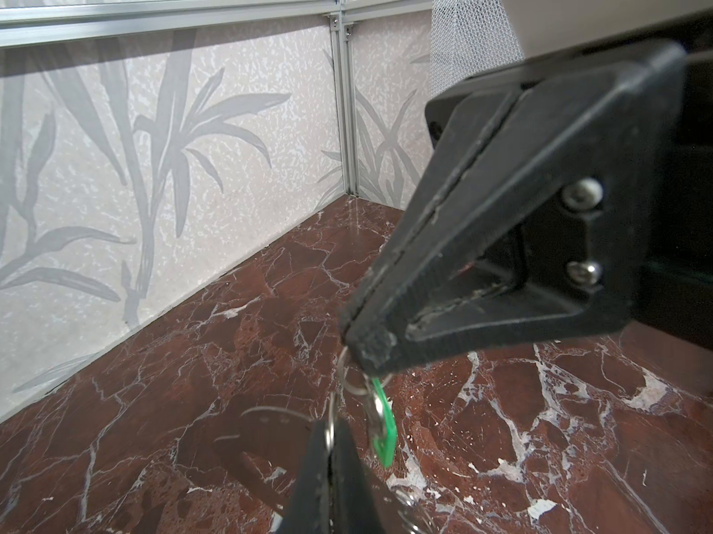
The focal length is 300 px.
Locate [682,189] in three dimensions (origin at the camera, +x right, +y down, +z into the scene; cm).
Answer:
(7.4, -1.7, 7.5)

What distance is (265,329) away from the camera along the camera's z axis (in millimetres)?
464

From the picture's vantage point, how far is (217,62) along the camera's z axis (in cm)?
49.3

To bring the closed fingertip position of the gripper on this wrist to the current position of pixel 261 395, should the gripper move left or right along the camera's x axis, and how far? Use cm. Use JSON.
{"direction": "left", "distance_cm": 11.5}

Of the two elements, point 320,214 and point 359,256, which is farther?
point 320,214

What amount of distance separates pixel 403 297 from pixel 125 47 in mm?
544

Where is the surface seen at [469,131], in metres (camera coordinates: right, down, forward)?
(0.031, -0.035, 0.086)

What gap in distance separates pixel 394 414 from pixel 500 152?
340mm

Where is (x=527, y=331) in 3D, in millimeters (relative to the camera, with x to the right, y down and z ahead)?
(47, 17, 88)

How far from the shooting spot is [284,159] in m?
0.671

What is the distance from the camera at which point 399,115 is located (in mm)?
695

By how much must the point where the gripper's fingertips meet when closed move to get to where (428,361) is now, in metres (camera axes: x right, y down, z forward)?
(0.028, -0.027, -0.010)

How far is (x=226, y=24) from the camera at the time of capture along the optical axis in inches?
19.11

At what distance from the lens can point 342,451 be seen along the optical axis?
0.254ft

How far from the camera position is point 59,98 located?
13.86 inches

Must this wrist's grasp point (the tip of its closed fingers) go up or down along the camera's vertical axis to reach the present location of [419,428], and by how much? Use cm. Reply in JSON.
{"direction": "down", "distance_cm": 11.9}

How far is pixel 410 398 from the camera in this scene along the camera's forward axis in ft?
1.215

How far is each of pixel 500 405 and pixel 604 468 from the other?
9.5 centimetres

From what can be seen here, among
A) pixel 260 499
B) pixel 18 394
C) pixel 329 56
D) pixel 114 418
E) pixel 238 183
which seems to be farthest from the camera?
pixel 329 56

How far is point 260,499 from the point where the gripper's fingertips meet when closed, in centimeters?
27.8

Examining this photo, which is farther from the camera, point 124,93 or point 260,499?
point 124,93

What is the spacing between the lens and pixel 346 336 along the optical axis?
0.253 feet

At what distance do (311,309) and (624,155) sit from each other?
1.487ft

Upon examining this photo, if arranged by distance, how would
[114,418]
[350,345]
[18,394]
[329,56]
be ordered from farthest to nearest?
1. [329,56]
2. [18,394]
3. [114,418]
4. [350,345]

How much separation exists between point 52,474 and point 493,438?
0.497 metres

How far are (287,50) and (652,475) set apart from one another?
0.779 m
